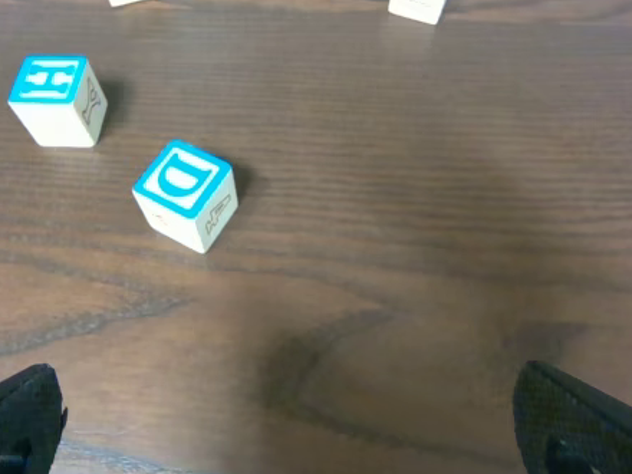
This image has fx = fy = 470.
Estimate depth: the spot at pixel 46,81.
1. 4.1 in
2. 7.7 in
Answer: 2.
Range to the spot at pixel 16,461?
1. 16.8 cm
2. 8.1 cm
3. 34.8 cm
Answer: 2.
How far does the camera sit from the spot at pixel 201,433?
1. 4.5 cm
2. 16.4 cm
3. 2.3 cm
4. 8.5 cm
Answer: 2.
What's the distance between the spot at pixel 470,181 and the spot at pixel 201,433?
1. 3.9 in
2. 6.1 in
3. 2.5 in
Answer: 2.
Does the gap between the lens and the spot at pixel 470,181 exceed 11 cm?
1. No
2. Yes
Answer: 2.
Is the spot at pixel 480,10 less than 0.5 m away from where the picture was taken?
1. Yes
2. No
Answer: 1.
